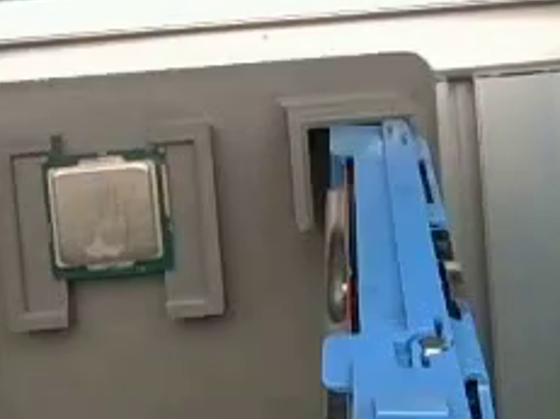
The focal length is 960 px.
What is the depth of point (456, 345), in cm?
14.7
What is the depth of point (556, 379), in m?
0.317
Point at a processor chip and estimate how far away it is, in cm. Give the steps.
Pixel: (110, 231)
Opposite edges: (104, 157), (113, 275)
Span in the image = sqrt((113 - 104)**2 + (275 - 157)**2) = 118 px
True span ~ 3.6 cm
Depth = focal length * true span / span in the image = 960 * 3.6 / 118 = 29.3 cm
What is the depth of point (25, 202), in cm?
29.2
